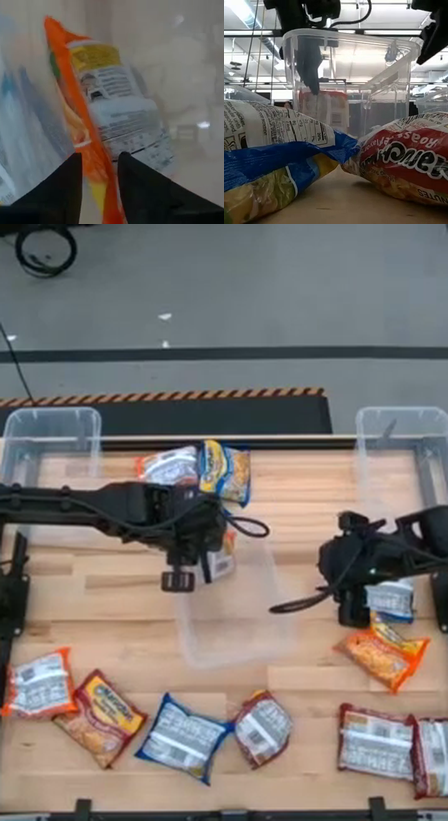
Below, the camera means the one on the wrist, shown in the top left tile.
**What's the camera depth reading for the orange Maruchan packet at column 98, row 131?
1. 6.6 in
2. 4.3 in**
2

**sideways move needed to align with the orange Maruchan packet at column 98, row 131?**
0.1 in to the left

**Up or down from the gripper's aim in the wrist cam: how far to the orange Maruchan packet at column 98, row 131?**
0.6 in up

